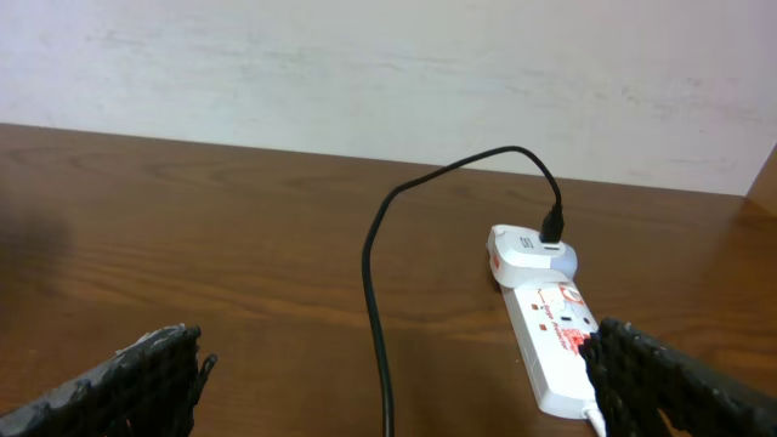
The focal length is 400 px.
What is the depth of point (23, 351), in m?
0.280
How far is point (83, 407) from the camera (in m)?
0.064
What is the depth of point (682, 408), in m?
0.066
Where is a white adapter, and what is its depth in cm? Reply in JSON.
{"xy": [532, 265], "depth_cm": 33.6}
